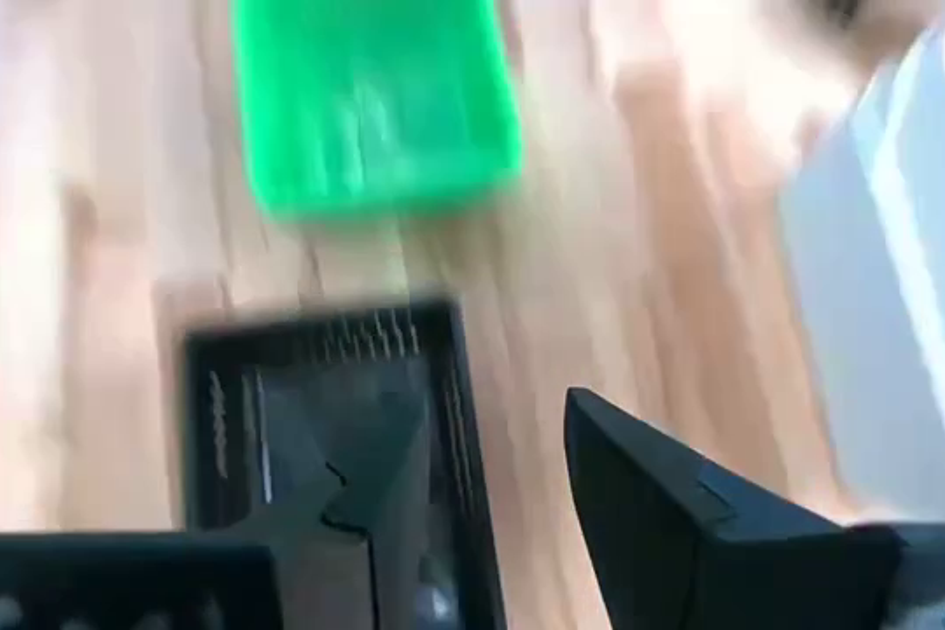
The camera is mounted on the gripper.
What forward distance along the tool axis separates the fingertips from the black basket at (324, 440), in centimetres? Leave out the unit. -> 13.7
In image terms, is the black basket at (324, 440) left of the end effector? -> yes
